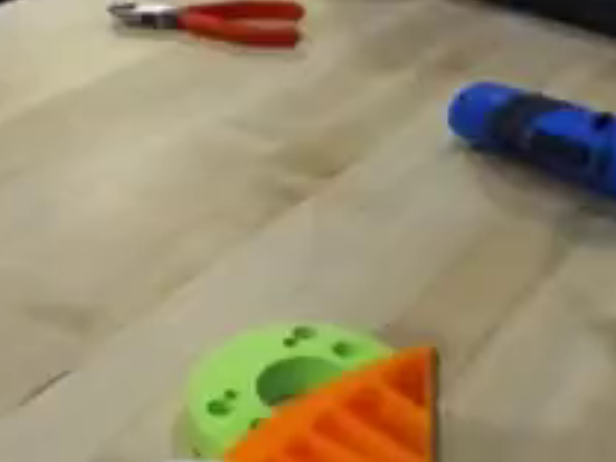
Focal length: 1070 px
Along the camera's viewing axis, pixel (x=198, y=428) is 39.2 centimetres out.
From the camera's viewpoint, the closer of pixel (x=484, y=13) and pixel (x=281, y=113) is pixel (x=281, y=113).
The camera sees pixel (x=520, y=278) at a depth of 52.1 centimetres.
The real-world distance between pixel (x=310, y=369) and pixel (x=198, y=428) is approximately 5.6 centimetres.
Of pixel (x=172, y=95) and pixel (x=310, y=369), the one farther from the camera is pixel (x=172, y=95).
